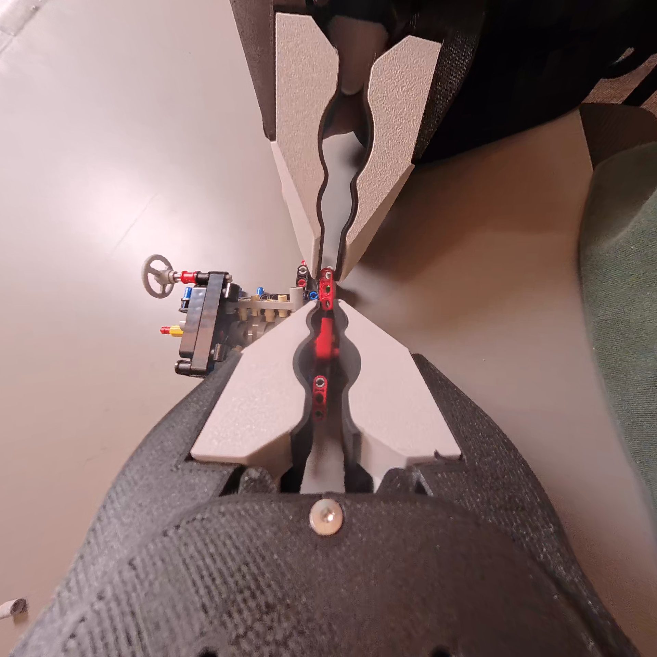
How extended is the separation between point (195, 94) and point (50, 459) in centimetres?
29.8

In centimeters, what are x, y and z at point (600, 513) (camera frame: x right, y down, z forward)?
(14.7, 10.0, 14.8)

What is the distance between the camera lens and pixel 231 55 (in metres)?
0.242

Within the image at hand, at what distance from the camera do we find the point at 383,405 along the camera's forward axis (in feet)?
0.253

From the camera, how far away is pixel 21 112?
0.807 feet

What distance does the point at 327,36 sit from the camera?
4.78 inches

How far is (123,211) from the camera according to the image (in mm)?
215

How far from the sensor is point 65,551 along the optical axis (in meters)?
0.164

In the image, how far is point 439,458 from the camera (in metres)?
0.064

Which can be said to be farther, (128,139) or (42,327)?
(128,139)

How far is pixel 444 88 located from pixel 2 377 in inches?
12.39

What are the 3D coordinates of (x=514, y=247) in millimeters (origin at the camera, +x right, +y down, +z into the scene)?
(124, -54, 185)

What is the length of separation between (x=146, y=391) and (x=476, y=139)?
288mm

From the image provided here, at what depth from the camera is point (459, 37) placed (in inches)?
4.19

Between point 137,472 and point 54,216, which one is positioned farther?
point 54,216

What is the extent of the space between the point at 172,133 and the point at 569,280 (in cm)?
31.7

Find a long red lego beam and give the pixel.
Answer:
(323, 337)

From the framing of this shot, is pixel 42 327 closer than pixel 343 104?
No
